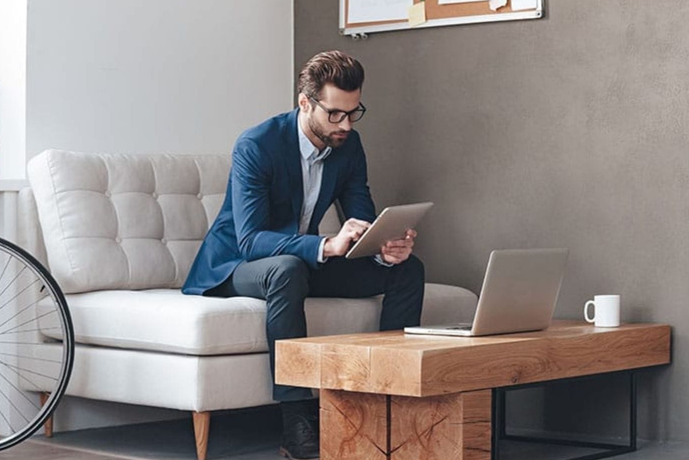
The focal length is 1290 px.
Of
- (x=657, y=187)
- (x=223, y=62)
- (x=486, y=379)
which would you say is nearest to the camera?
(x=486, y=379)

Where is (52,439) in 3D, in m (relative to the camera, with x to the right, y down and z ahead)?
(-0.92, 0.66, 4.05)

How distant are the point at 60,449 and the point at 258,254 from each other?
84 cm

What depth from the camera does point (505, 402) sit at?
14.2ft

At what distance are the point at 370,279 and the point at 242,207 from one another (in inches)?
17.7

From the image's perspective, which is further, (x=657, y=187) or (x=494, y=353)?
(x=657, y=187)

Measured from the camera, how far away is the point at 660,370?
13.1 feet

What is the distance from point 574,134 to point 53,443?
75.3 inches

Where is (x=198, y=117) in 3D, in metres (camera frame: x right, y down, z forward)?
(-0.53, -0.41, 4.72)

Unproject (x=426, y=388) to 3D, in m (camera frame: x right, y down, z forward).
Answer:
(0.20, 0.38, 3.10)

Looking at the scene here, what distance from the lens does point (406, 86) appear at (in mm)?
4635

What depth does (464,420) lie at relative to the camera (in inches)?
127

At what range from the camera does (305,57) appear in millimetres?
4978

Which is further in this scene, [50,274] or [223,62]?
[223,62]

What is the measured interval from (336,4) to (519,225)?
116cm

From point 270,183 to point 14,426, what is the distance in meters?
1.16

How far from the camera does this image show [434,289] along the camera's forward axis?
4.22m

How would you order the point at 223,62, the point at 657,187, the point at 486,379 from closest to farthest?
the point at 486,379 < the point at 657,187 < the point at 223,62

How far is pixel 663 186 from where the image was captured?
3.98m

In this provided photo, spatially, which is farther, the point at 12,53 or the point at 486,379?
the point at 12,53

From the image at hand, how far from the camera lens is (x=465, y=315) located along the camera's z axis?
427 centimetres

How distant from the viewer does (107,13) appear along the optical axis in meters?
4.41

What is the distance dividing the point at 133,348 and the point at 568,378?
124 centimetres
